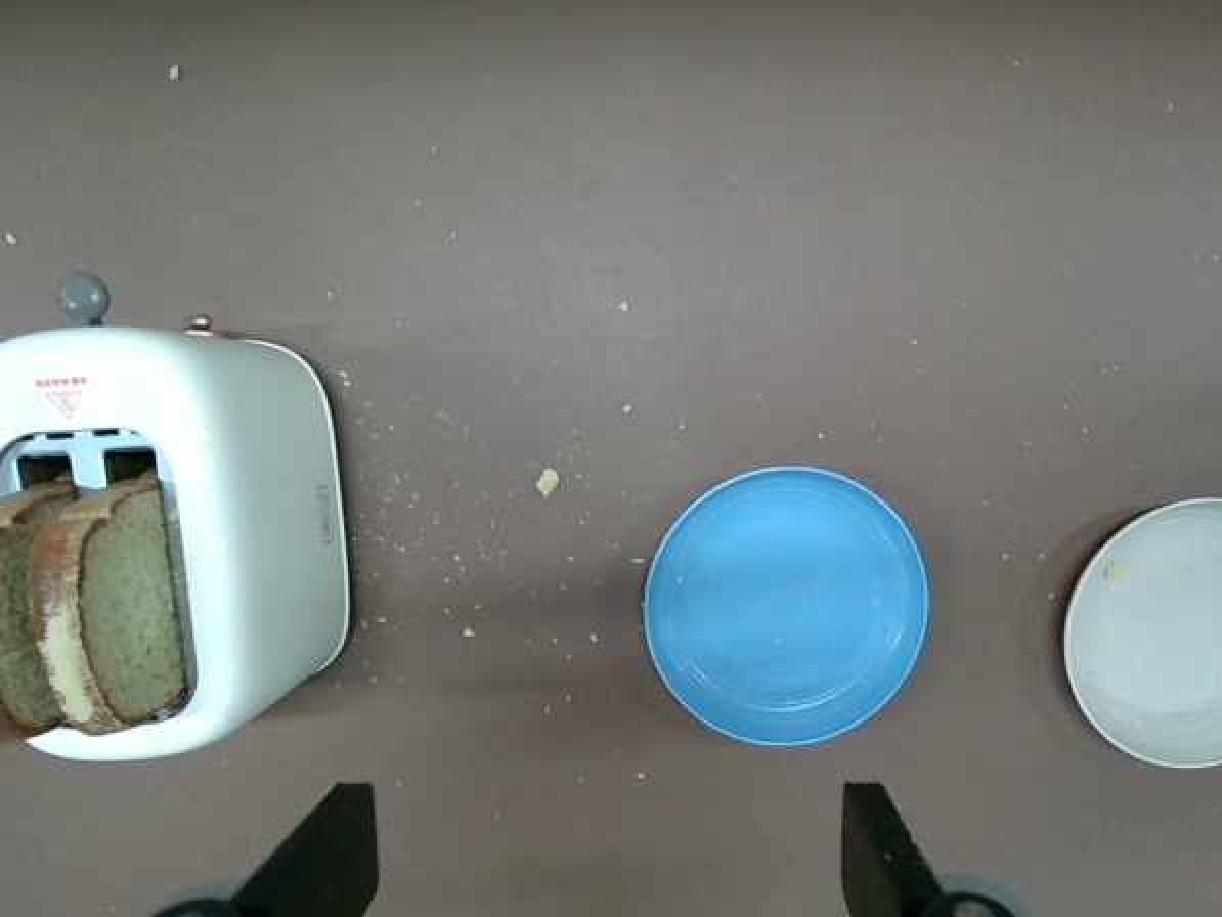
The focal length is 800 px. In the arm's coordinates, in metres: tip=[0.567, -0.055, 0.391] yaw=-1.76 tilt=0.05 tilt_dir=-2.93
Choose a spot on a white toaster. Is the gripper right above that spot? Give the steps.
White toaster: pixel (258, 531)
Spot straight below the gripper: (635, 510)
Offset right in the image ≈ -0.199 m
Offset up in the image ≈ 0.013 m, ignoring height (the point only appears below the landing spot because of the viewpoint)
Image right, in the arm's axes = (cos(yaw), sin(yaw)) = (cos(-1.76), sin(-1.76)) = (-0.188, -0.982)
Image up, in the arm's axes = (-sin(yaw), cos(yaw)) = (0.982, -0.188)
Move = offset right × image right + offset up × image up = -0.199 × (-0.188, -0.982) + 0.013 × (0.982, -0.188) = (0.050, 0.193) m
Goal = tip + move = (0.567, -0.055) + (0.050, 0.193) = (0.617, 0.138) m
Length of the move = √(0.050² + 0.193²) = 0.199 m
Lined up (within 0.02 m)? 0.199 ≥ 0.02, so no
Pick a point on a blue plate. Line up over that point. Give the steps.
Blue plate: pixel (787, 606)
Spot straight below the gripper: (635, 510)
Offset right in the image ≈ 0.107 m
Offset up in the image ≈ -0.070 m
Image right, in the arm's axes = (cos(yaw), sin(yaw)) = (cos(-1.76), sin(-1.76)) = (-0.188, -0.982)
Image up, in the arm's axes = (-sin(yaw), cos(yaw)) = (0.982, -0.188)
Move = offset right × image right + offset up × image up = 0.107 × (-0.188, -0.982) + (-0.070) × (0.982, -0.188) = (-0.089, -0.092) m
Goal = tip + move = (0.567, -0.055) + (-0.089, -0.092) = (0.478, -0.147) m
Length of the move = √((-0.089)² + (-0.092)²) = 0.128 m
Lined up already (within 0.02 m)? 0.128 ≥ 0.02, so no
